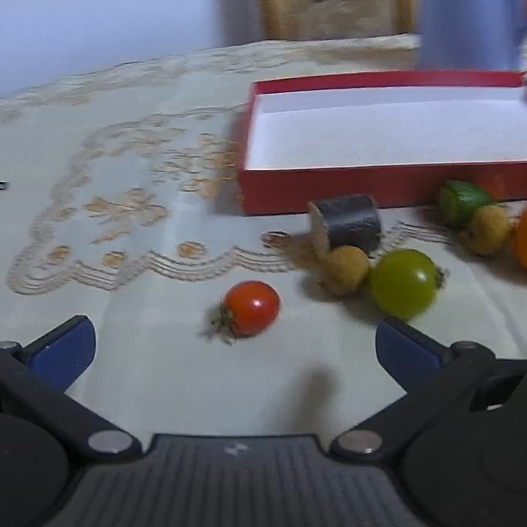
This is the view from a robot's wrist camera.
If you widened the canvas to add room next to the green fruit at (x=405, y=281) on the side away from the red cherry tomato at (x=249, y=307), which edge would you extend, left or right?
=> Right
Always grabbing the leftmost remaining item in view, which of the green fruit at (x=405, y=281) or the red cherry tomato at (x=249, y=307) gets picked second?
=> The green fruit
